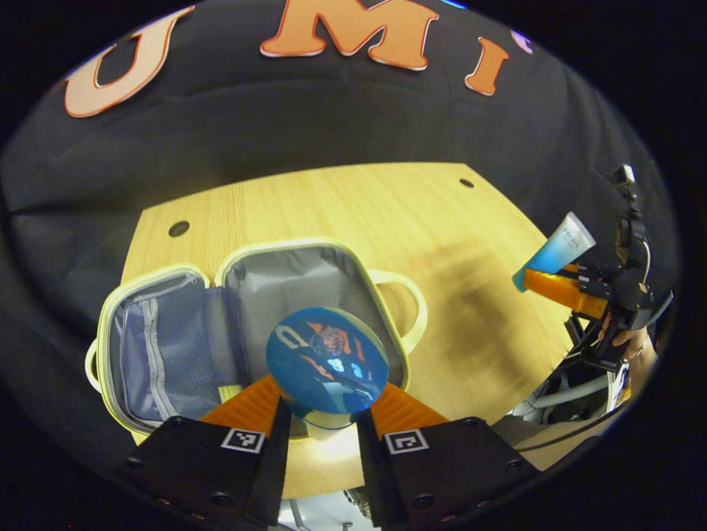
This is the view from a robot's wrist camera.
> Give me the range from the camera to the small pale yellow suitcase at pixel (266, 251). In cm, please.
Maybe 36.8 cm.
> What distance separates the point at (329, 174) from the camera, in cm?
The point at (329, 174) sits about 60.7 cm away.
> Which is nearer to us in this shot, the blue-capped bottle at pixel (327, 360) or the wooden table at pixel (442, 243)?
The blue-capped bottle is in front.
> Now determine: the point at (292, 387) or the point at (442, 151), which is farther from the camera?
The more distant is the point at (442, 151).
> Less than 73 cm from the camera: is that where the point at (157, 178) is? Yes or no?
yes
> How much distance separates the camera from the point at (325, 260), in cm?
About 40.6 cm.
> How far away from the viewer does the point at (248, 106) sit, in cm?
Depth: 34.6 cm.
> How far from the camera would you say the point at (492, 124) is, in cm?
Roughly 58.7 cm from the viewpoint.
